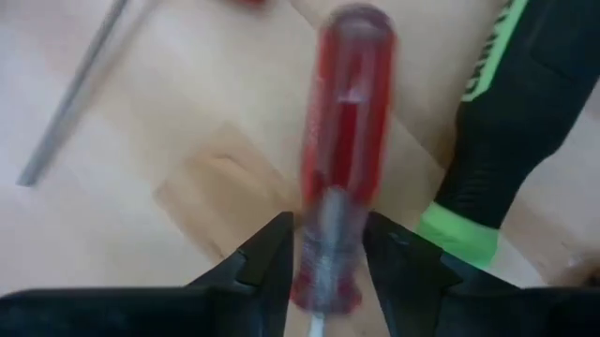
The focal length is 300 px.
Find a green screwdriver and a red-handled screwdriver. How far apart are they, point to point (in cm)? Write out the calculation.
Green screwdriver: at (507, 122), depth: about 8.2 cm
Red-handled screwdriver: at (342, 140), depth: about 9.4 cm
Offset across the image: about 4.4 cm
Depth offset = 9.4 - 8.2 = 1.2 cm
Straight-line distance = sqrt(offset across the image^2 + depth offset^2) = sqrt(4.4^2 + 1.2^2) = 4.6 cm
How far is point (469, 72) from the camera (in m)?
0.10
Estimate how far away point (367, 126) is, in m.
0.09
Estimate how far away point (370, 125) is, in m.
0.09
